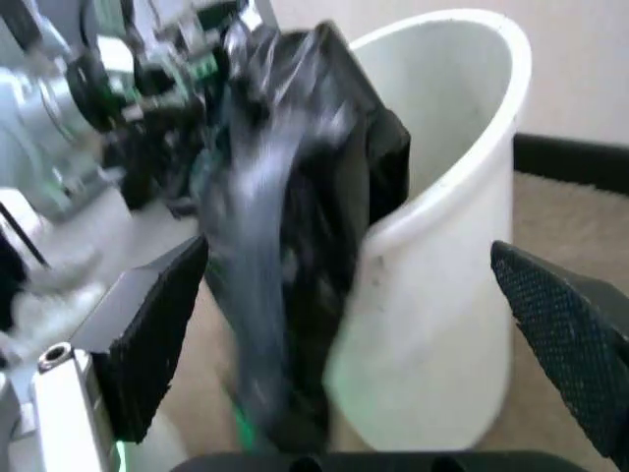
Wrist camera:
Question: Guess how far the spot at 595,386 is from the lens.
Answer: 75mm

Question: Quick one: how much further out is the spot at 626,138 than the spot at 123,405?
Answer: 324mm

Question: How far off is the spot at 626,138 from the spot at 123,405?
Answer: 553mm

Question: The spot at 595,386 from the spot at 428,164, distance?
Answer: 311mm

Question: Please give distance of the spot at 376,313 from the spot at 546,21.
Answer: 401mm

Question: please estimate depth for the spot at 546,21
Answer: 395mm

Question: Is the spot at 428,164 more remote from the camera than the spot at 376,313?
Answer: Yes

